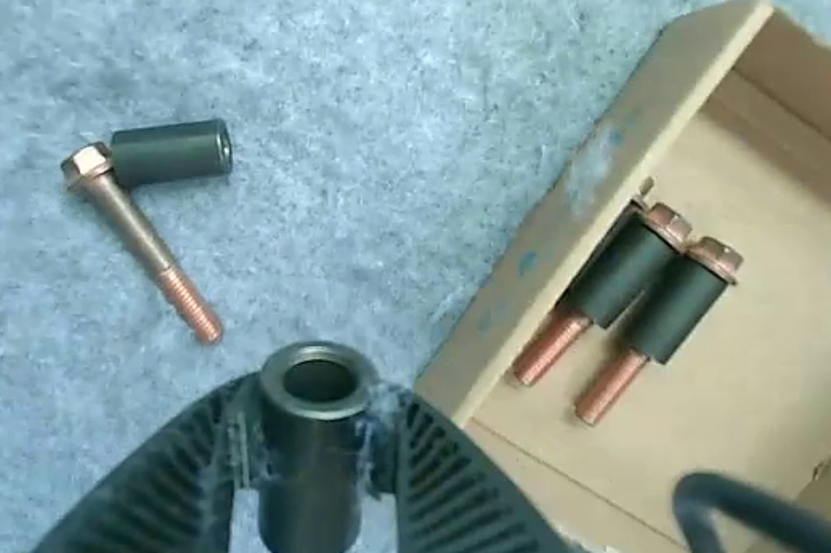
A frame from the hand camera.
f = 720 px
(1) How much jaw opening does the dark metal sleeve seen at <196, 149> require (mm)?
Solution: 17 millimeters
(2) how far away is the cardboard box seen at <730, 114> from the camera in this shot
Report lengths in mm.
Solution: 239 millimeters
(3) How far would I have to move to get from the dark metal sleeve seen at <196, 149> to the copper bolt seen at <89, 167> in a straight line (mm)?
Solution: 34 millimeters
(4) Length of the dark metal sleeve seen at <196, 149> (longest side) (mm)?
Solution: 36 millimeters
